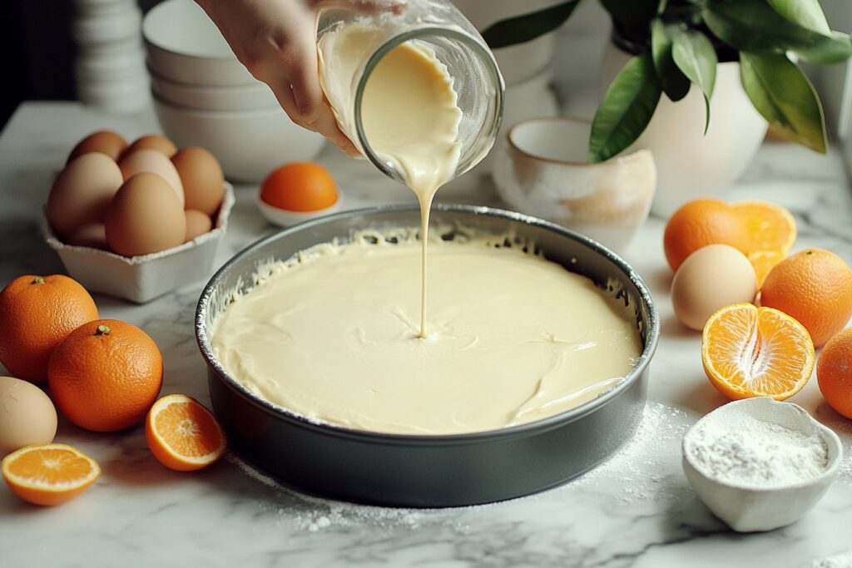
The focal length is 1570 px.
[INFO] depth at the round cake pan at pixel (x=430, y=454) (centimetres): 86.0
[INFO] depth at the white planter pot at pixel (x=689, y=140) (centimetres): 114.7
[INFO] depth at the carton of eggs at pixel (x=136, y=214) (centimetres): 101.9
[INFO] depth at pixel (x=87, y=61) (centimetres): 134.5
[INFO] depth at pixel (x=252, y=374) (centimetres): 94.1
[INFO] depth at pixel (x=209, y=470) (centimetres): 91.5
